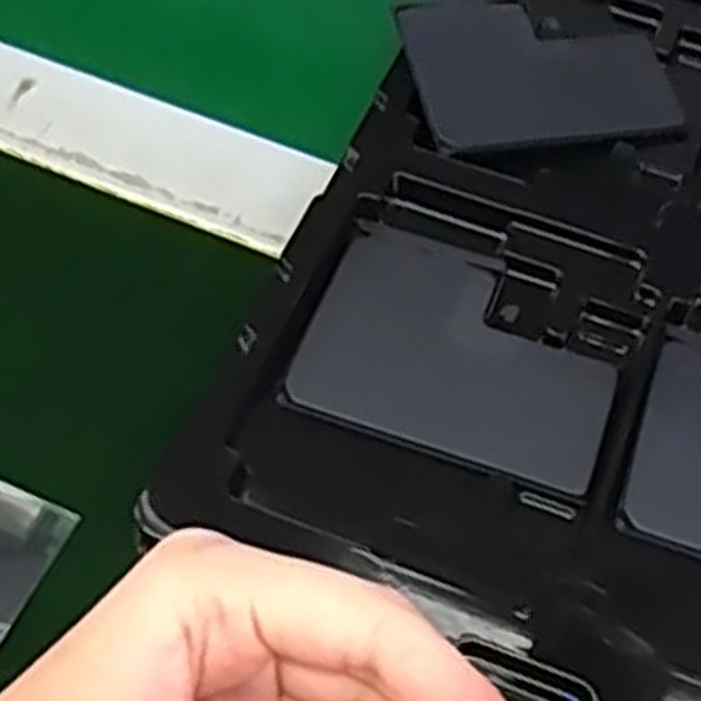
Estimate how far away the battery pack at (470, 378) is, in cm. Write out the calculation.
Opposite edges: (313, 312), (609, 414)
Real span ≈ 9.2 cm
Apparent span = √((609 − 313)² + (414 − 312)²) = 313 px
Focal length ≈ 1070 px
Distance = focal length × real span / apparent span = 1070 × 9.2 / 313 = 31.5 cm
